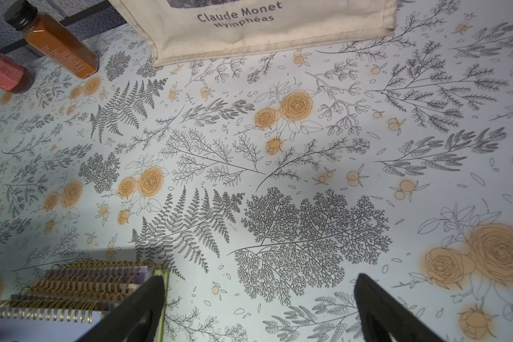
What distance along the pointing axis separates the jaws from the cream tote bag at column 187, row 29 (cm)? ~27.1 centimeters
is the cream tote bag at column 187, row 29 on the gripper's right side no
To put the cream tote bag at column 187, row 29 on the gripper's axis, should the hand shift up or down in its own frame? up
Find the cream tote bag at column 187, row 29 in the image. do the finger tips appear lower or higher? lower
